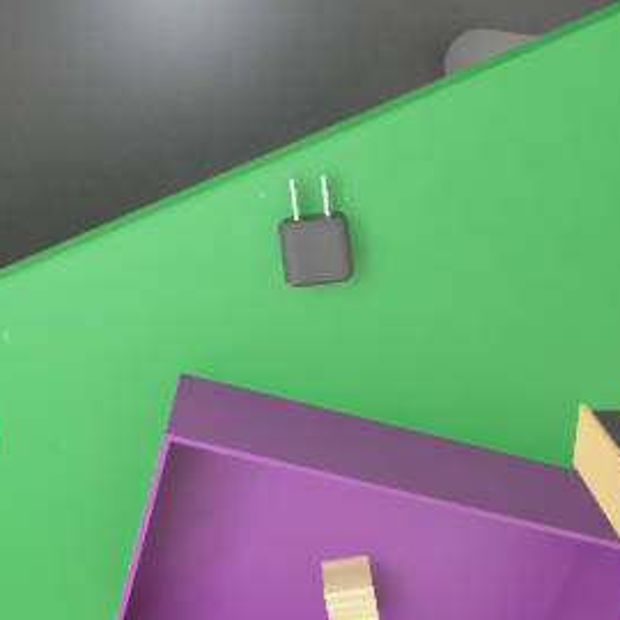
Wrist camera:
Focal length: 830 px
distance camera the charger at 315,246
Answer:
33.7 cm
Please estimate how far the bin at 446,584 lies from the block at 350,593.
Answer:
5.5 cm
Determine whether the point at 446,8 is located at a distance greater than 200 cm from the camera. Yes or no?
Answer:
No
Give me the range from the camera to the bin at 446,584.
Answer:
41.3 cm
Please compute the straight-line distance between the point at 129,324 and the charger at 315,246.
Answer:
9.1 cm
How far apart, point to point, are the point at 141,47 and the point at 214,168?
Answer:
18.7 cm
